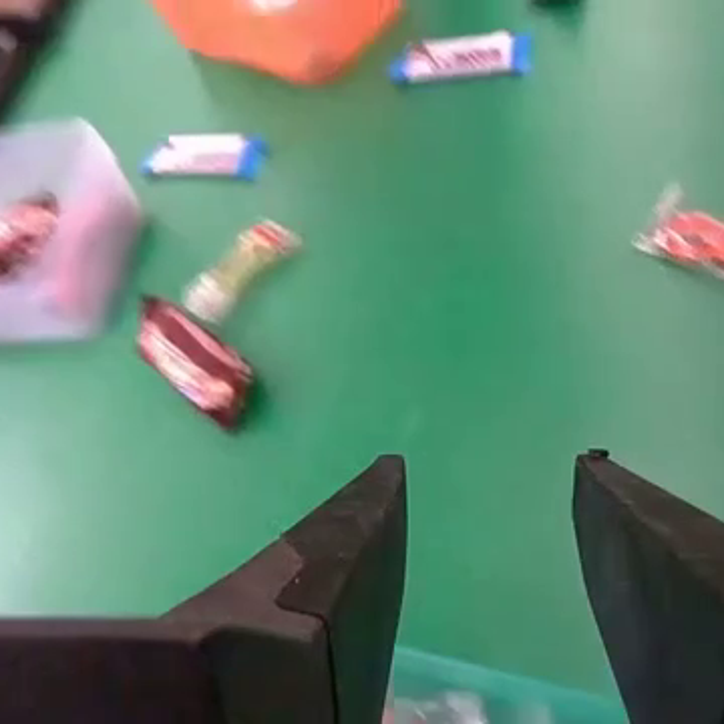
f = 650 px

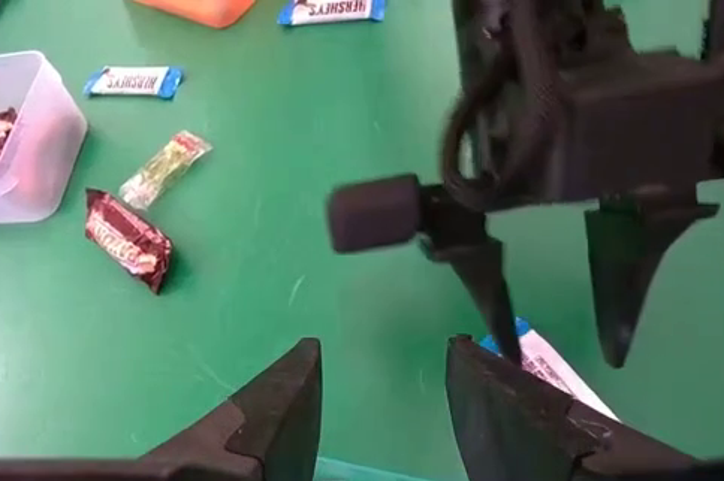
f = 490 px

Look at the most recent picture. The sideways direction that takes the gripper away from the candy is right.
